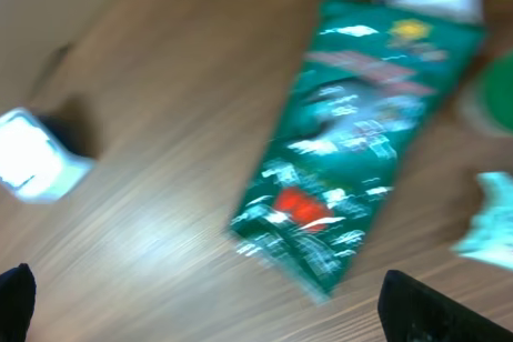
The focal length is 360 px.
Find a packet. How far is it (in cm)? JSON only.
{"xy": [389, 56], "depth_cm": 34.0}
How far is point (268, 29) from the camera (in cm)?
42.4
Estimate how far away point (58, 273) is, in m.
0.581
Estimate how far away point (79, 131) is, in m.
0.555
